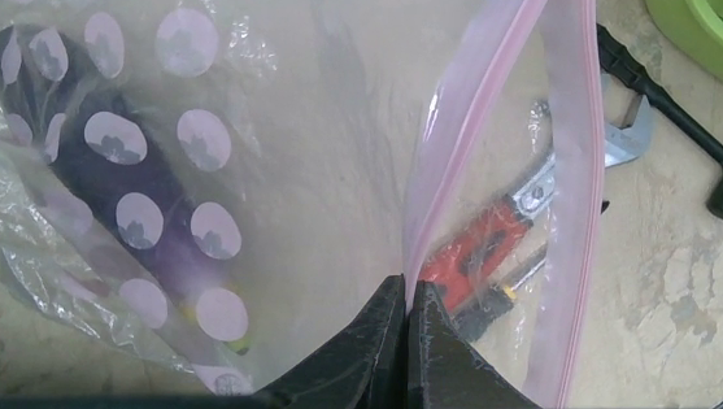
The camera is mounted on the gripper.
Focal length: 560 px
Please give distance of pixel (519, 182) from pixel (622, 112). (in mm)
Around 94 millimeters.

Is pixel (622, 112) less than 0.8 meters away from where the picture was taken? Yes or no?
Yes.

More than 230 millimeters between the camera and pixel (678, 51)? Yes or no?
Yes.

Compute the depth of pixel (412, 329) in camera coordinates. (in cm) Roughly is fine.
Around 11 centimeters.

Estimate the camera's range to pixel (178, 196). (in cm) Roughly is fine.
Around 35 centimeters.

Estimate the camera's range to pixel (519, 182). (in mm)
Around 378 millimeters.

